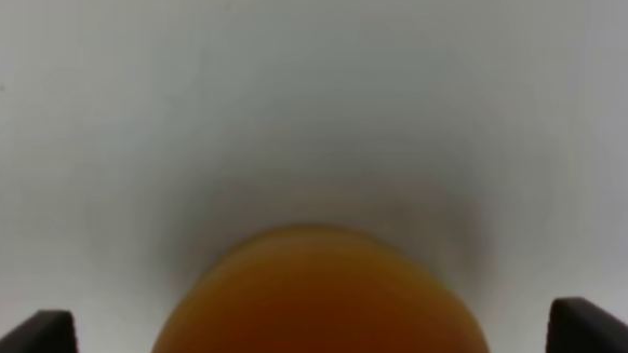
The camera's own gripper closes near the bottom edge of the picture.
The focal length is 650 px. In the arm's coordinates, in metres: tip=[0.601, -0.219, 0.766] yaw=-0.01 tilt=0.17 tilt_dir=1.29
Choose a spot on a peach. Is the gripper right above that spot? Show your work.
Peach: at (322, 334)
Where the gripper would land: (314, 339)
Error right in the image ≈ 0.000 m
Error up in the image ≈ 0.007 m
Image right, in the arm's axes = (cos(yaw), sin(yaw)) = (cos(-0.01), sin(-0.01)) = (1.000, -0.010)
Image up, in the arm's axes = (-sin(yaw), cos(yaw)) = (0.010, 1.000)
Move = error right × image right + error up × image up = 0.000 × (1.000, -0.010) + 0.007 × (0.010, 1.000) = (0.000, 0.007) m
Target = tip + move = (0.601, -0.219) + (0.000, 0.007) = (0.601, -0.212) m
Length of the move = √(0.000² + 0.007²) = 0.007 m
Lined up (within 0.02 m)? 0.007 < 0.02, so yes
